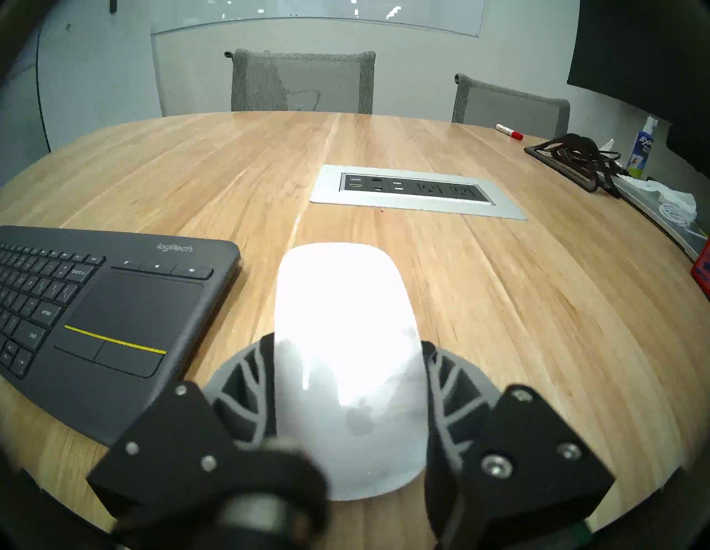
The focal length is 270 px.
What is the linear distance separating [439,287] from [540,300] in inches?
3.10

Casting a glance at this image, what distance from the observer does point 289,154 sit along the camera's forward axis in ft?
1.353

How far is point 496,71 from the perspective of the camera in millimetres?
2008

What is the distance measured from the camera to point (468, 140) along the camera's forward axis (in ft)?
1.961

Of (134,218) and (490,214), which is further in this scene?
(490,214)

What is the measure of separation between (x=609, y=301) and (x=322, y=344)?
24.3 centimetres

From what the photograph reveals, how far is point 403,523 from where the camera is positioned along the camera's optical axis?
8.6 centimetres

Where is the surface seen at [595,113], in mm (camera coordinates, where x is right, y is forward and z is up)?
(2382, 2076, 1504)

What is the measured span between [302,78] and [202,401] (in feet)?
3.156

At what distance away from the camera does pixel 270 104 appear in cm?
81.7

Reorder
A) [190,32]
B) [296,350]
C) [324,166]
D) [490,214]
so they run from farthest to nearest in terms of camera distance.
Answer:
[190,32] → [324,166] → [490,214] → [296,350]

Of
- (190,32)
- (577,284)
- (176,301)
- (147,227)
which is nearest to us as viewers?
(176,301)

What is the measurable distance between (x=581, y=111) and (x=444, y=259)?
3.209 metres

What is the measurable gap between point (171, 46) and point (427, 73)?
2.263m

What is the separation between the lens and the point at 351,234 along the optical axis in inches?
9.49

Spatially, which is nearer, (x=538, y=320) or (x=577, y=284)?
(x=538, y=320)

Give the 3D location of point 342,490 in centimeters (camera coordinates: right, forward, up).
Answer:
(-0.3, 8.7, -8.0)

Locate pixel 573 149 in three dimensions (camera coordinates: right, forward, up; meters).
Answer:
(0.485, 0.505, 0.259)

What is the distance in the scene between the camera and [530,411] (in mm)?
63

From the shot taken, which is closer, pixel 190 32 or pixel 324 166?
pixel 324 166

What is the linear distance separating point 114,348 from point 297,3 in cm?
270.6

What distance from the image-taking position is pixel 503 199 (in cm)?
32.9

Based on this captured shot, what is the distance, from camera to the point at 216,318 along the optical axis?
15.9 cm
